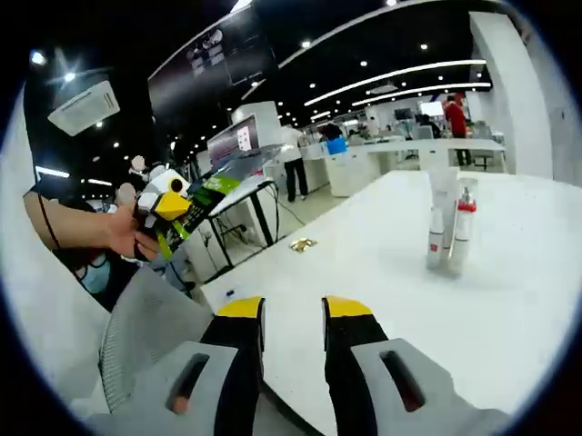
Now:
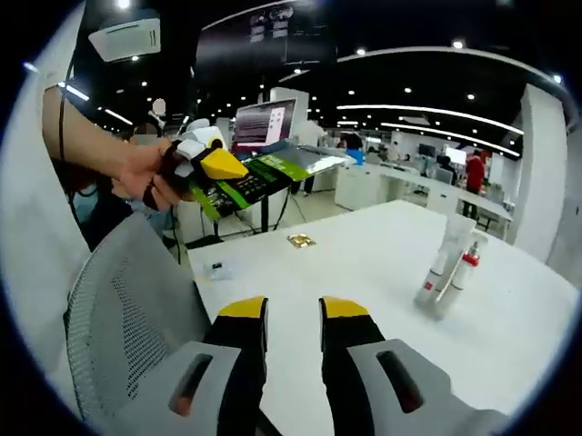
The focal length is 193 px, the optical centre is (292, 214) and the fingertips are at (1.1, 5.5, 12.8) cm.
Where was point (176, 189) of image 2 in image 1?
[155, 239]
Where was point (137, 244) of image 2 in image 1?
[150, 295]
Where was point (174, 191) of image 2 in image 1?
[154, 241]
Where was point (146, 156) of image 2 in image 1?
[123, 219]
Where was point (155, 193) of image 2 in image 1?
[142, 248]
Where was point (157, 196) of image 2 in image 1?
[144, 250]
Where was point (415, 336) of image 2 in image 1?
[435, 301]
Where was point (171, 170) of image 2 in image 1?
[143, 224]
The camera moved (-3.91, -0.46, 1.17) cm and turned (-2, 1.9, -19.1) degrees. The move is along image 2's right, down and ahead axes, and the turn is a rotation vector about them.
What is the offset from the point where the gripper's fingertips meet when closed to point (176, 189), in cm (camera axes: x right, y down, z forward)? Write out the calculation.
Same point in image 1: (155, 239)
Lens distortion: too large to triangulate
Depth ≈ 22.6 cm
Right of the camera ≈ -15.7 cm
Down from the camera ≈ -3.5 cm
From the fingertips = (right, down, depth) − fingertips = (-15.7, -3.5, 22.6) − (1.1, 5.5, 12.8) = (-16.8, -9.0, 9.8) cm
Between the fingers? no
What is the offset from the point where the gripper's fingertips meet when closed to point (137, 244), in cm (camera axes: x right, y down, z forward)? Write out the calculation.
Same point in image 1: (150, 295)
Lens distortion: too large to triangulate
Depth ≈ 21.3 cm
Right of the camera ≈ -22.8 cm
Down from the camera ≈ 4.4 cm
From the fingertips = (right, down, depth) − fingertips = (-22.8, 4.4, 21.3) − (1.1, 5.5, 12.8) = (-23.9, -1.1, 8.5) cm
Between the fingers? no
